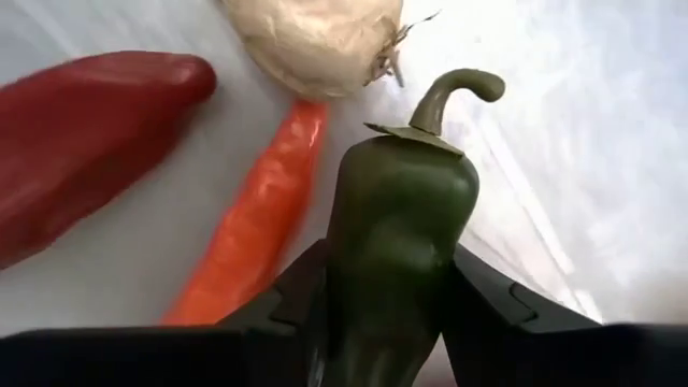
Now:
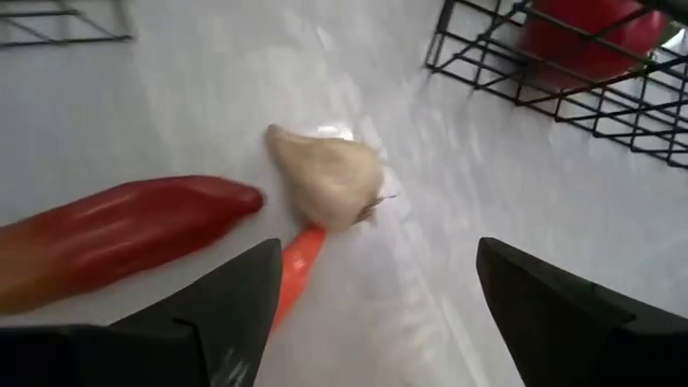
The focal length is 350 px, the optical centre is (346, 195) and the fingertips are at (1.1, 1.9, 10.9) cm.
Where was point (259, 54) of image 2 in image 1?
out of view
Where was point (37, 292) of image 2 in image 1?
out of view
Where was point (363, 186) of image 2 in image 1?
[371, 8]
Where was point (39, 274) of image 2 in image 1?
out of view
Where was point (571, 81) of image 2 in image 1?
out of view
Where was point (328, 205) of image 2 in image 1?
[307, 63]
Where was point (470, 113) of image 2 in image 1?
out of view
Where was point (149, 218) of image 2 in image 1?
[45, 145]
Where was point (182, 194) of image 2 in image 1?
[79, 91]
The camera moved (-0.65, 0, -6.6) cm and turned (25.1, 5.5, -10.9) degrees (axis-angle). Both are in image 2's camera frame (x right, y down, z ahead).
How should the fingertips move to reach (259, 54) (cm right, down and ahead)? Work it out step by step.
Match in image 1: out of view, so can't triangulate
Depth ≈ 20.5 cm
Right of the camera = (x - centre x) · depth / focal length = (259 - 346) · 20.5 / 350 = -5.1 cm
Down from the camera = (y - centre y) · depth / focal length = (54 - 195) · 20.5 / 350 = -8.3 cm
From the fingertips = (right, down, depth) - fingertips = (-5.1, -8.3, 20.5) - (1.1, 1.9, 10.9) = (-6.2, -10.2, 9.6) cm
Would closing now pinch that exact spot? no
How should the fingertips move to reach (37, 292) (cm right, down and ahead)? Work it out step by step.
Match in image 1: out of view, so can't triangulate
Depth ≈ 14.5 cm
Right of the camera ≈ -13.0 cm
Down from the camera ≈ 4.1 cm
From the fingertips = (right, down, depth) - fingertips = (-13.0, 4.1, 14.5) - (1.1, 1.9, 10.9) = (-14.1, 2.2, 3.6) cm
Would closing now pinch that exact spot? no
